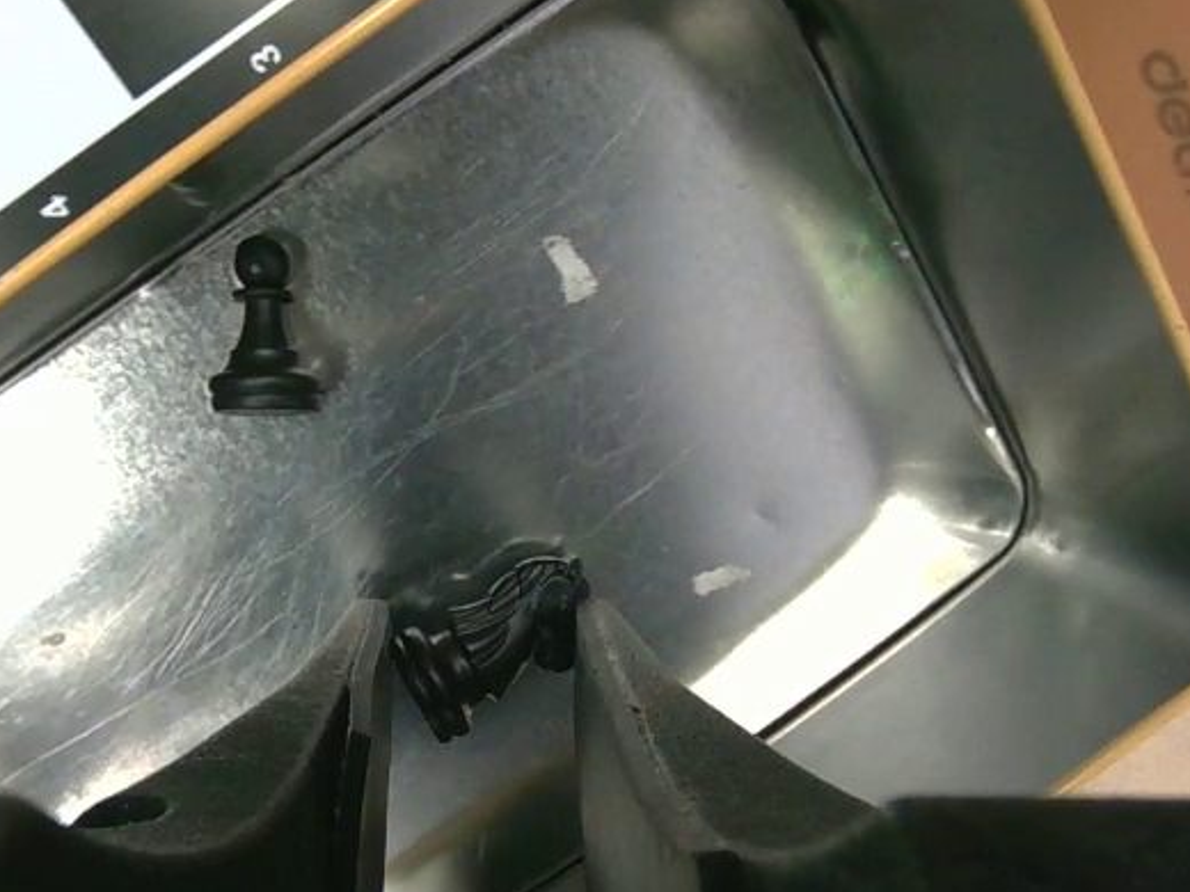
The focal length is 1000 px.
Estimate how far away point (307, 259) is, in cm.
13.9
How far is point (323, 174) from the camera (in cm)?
13.7
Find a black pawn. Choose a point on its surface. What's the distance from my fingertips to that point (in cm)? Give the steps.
Where the fingertips would meet: at (483, 618), depth ≈ 15.0 cm
Black pawn: at (264, 385), depth ≈ 13.6 cm
Forward = object depth − fingertip depth = 13.6 − 15.0 = -1.4 cm
Right of the fingertips ≈ -3.0 cm
Down from the fingertips ≈ -3.3 cm
Total distance = √(forward² + right² + down²) = √((-1.4)² + (-3.0)² + (-3.3)²) = 4.7 cm
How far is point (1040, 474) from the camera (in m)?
0.16
